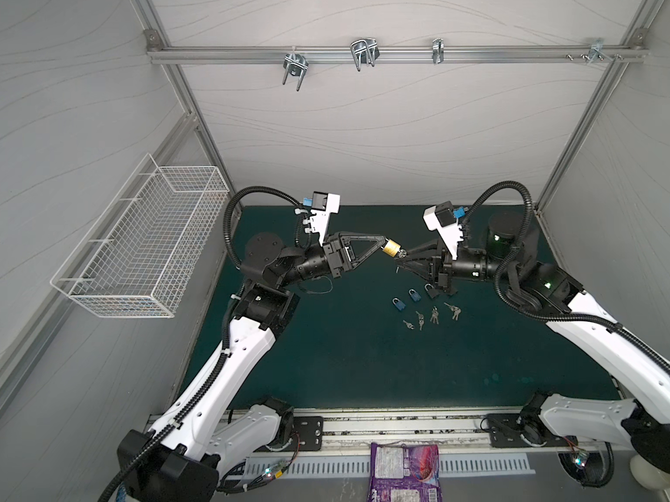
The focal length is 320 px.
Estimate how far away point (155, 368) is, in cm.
79.5
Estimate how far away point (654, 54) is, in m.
0.79
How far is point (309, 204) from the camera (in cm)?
54.2
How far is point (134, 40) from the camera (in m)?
0.74
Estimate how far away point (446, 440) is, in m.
0.75
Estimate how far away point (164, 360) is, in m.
0.83
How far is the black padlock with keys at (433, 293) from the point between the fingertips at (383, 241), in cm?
49.0
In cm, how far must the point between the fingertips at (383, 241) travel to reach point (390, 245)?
1.3
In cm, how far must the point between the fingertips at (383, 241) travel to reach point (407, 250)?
4.6
